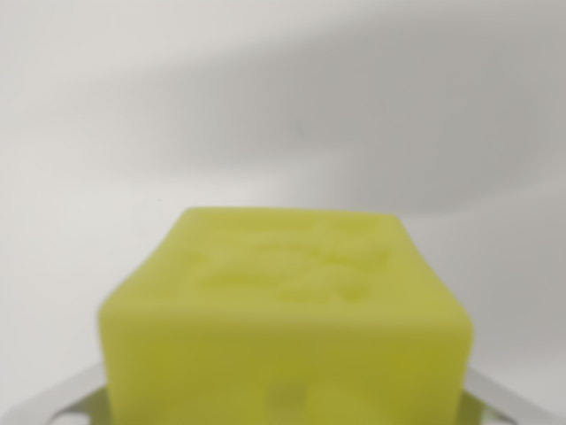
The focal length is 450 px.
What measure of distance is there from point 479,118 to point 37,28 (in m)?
0.196

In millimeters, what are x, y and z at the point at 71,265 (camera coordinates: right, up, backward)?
(-109, -26, -223)

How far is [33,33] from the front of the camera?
0.194 meters

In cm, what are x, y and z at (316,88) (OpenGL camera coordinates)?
(1.0, 5.4, -20.0)

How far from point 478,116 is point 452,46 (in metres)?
0.033

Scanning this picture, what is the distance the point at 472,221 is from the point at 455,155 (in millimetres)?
34

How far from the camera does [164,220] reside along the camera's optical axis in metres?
0.216

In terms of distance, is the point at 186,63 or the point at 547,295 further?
the point at 547,295

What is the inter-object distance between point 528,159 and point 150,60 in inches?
6.89

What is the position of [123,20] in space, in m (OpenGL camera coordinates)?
(-0.072, 0.081, -0.192)

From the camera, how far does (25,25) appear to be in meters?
0.193

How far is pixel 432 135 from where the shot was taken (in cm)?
20.5

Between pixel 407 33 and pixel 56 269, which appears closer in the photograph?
pixel 407 33

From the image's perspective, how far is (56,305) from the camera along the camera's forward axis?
22.9 centimetres

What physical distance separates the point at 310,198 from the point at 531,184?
0.337 ft

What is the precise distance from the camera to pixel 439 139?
0.206 meters

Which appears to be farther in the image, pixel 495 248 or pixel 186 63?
pixel 495 248

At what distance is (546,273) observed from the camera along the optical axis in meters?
0.224

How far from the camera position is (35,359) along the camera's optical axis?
0.238 meters

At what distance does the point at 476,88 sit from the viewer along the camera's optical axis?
0.200 meters

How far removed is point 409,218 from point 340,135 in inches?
2.04
